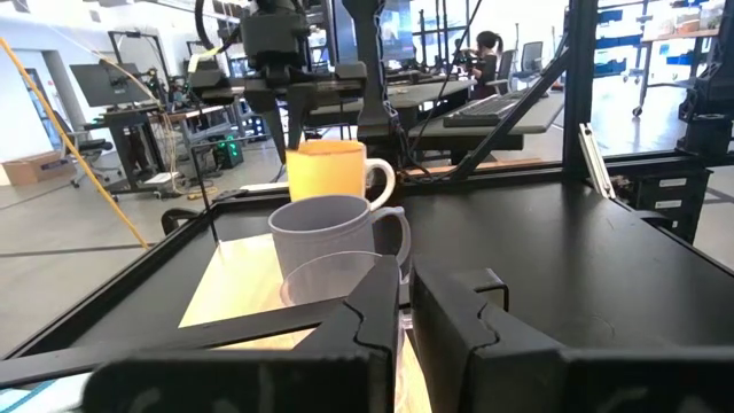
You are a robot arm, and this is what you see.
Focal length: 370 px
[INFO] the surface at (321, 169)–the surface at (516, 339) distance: 31.9 centimetres
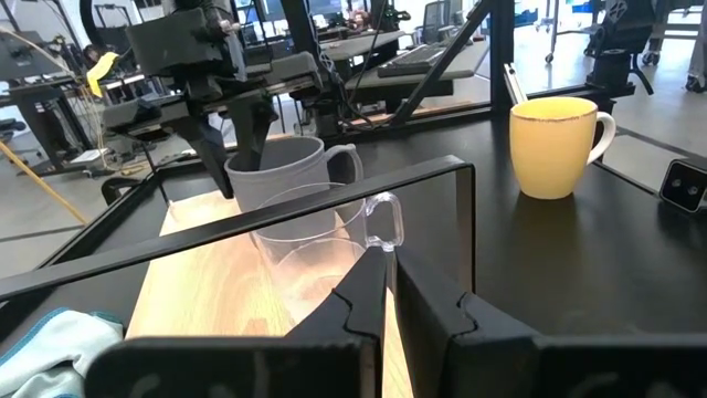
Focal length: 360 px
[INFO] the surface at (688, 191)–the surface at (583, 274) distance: 16.4 centimetres
